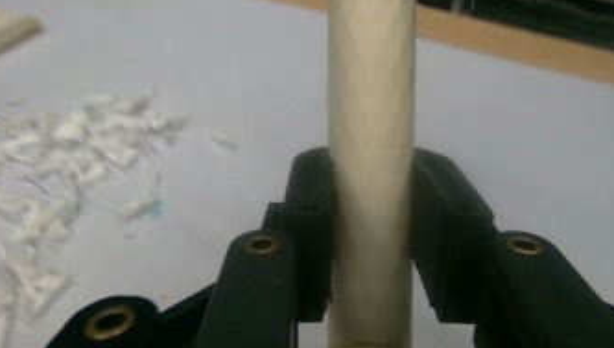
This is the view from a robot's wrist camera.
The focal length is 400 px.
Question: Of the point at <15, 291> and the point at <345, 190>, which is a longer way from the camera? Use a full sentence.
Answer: Depth comparison of the point at <15, 291> and the point at <345, 190>: the farther is the point at <15, 291>.

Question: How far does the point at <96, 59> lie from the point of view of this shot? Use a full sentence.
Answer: The camera sees the point at <96, 59> at a depth of 37.1 cm.

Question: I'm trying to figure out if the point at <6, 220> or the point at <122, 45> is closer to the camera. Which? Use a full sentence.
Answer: Between the point at <122, 45> and the point at <6, 220>, the nearer to the camera turns out to be the point at <6, 220>.

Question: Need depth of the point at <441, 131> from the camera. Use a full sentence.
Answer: The scene depth at the point at <441, 131> is 29.8 cm.

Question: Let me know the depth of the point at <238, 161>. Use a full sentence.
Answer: The point at <238, 161> has a depth from the camera of 28.6 cm.

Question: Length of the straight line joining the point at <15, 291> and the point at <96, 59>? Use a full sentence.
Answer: The distance separating the point at <15, 291> and the point at <96, 59> is roughly 22.0 cm.

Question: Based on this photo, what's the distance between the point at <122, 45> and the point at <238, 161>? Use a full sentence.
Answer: As the crow flies, the point at <122, 45> to the point at <238, 161> is 19.5 cm.

